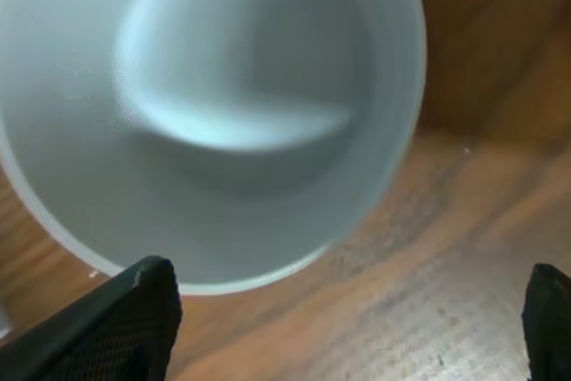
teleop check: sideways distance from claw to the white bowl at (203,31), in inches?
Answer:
left 1.9 inches
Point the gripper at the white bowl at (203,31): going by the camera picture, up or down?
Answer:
up
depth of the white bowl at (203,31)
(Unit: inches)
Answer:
7.0 inches
